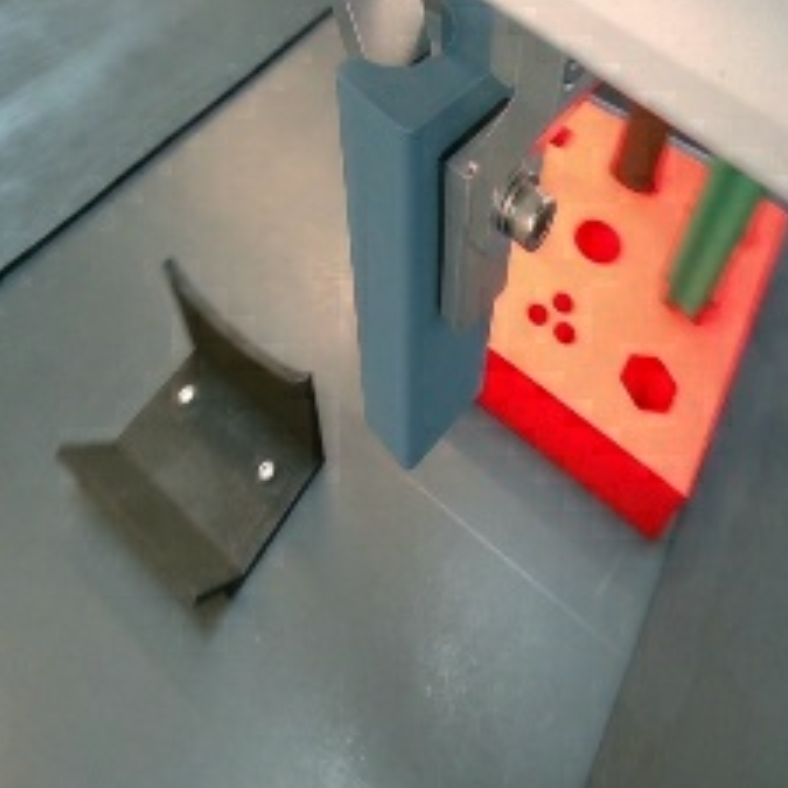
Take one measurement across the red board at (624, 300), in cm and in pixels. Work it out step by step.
Physical span ≈ 23.4 cm
Edge pixels: (564, 466), (680, 151)
Apparent span = √((680 − 564)² + (466 − 151)²) = 336 px
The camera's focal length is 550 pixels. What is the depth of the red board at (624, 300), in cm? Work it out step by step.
Distance from the camera = focal length × physical span ÷ apparent span = 550 × 23.4 ÷ 336 = 38.3 cm
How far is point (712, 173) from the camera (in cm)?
31.8
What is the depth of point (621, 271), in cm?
38.6
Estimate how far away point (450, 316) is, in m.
0.14
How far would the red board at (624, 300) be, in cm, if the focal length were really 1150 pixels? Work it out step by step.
Distance from the camera = focal length × physical span ÷ apparent span = 1150 × 23.4 ÷ 336 = 80.1 cm
